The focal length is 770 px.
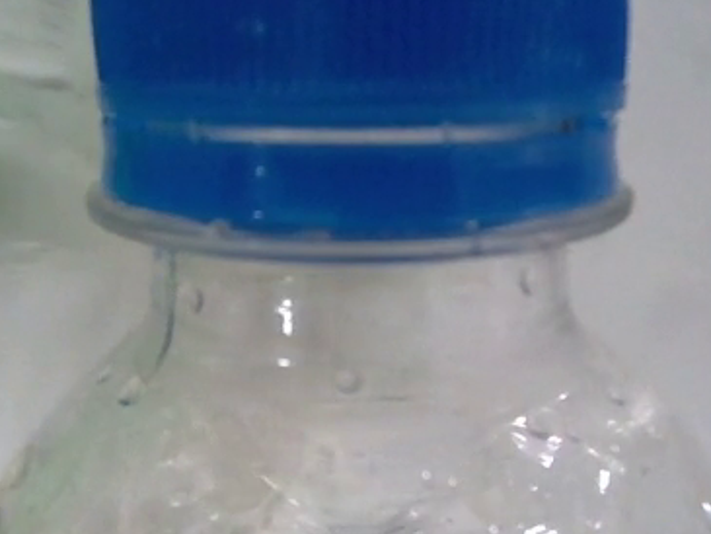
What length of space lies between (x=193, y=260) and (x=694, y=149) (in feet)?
0.302

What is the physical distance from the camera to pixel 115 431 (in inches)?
6.05

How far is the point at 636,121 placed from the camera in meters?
0.133

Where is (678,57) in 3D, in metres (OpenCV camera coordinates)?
(0.055, -0.035, 0.130)

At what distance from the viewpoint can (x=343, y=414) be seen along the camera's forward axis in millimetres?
133

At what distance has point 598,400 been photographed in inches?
5.57

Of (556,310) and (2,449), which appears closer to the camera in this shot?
(556,310)

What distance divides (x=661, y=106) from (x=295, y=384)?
0.080 metres

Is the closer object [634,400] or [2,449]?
[634,400]

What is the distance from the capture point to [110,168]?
147mm

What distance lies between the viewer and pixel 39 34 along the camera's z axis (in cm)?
14.4

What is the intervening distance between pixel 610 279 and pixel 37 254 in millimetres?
111

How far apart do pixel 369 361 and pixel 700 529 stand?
2.93 inches

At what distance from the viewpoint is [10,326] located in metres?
0.158

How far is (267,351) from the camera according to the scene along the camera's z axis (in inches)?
5.53

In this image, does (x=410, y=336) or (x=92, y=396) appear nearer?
(x=410, y=336)

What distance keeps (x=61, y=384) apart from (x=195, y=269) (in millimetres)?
41

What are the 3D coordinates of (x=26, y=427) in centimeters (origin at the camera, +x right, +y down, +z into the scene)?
(-7.0, 3.4, 16.2)

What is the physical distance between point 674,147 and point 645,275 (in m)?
0.023

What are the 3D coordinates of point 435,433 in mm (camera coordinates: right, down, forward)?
(14, 29, 132)

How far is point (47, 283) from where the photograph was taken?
0.508 feet
